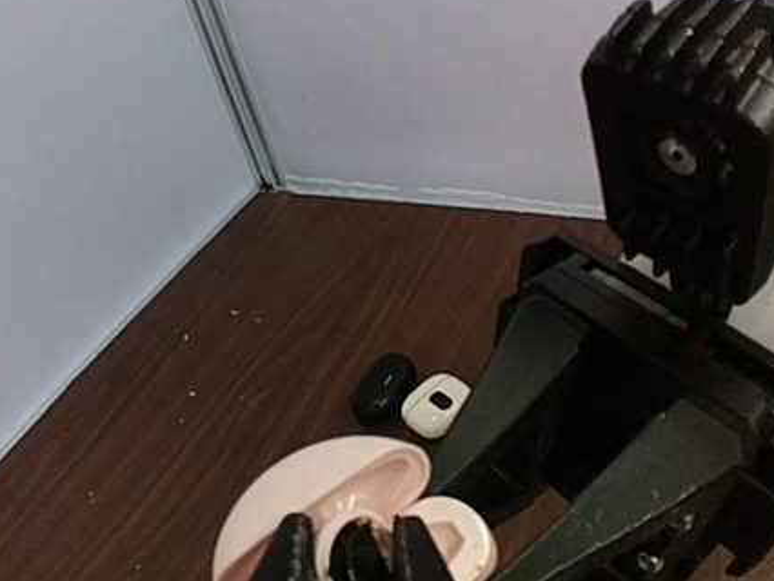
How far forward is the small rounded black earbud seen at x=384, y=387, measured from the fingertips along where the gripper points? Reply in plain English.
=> I'd say 31.4 centimetres.
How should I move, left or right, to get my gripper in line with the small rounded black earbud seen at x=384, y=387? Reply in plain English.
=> I'm going with right.
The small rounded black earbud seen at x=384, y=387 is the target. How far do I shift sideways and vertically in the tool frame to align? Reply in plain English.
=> The gripper should go 2.5 centimetres to the right and 22.5 centimetres down.
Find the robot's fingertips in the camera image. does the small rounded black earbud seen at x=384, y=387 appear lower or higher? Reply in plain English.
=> The small rounded black earbud seen at x=384, y=387 is higher in the camera image.
